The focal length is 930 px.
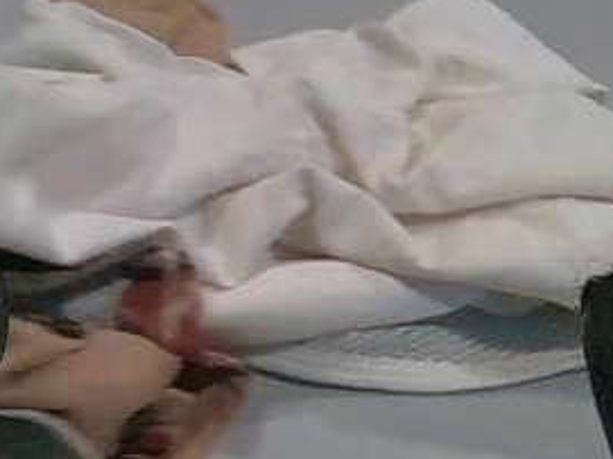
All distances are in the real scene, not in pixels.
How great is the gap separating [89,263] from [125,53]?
115 mm

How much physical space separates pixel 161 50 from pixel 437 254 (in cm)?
12.7

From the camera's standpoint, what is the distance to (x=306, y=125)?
0.295m

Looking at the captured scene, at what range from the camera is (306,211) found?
256 millimetres

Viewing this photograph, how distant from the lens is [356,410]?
0.252m

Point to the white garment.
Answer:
(236,161)

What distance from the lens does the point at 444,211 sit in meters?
0.266

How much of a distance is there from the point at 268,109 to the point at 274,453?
10.9 cm

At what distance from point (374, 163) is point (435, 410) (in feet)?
0.249

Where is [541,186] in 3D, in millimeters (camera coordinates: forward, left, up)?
(276, -68, 12)

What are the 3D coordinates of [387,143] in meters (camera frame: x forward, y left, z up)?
(0.288, -0.025, 0.026)

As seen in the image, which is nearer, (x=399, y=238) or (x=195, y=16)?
(x=399, y=238)

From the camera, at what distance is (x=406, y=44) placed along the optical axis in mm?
342

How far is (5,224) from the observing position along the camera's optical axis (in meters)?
0.197

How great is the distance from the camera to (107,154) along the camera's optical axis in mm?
231

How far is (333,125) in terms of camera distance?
29.4cm

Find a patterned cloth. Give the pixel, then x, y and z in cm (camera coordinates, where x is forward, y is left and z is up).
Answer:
[100, 374], at (20.1, 4.7, -3.3)
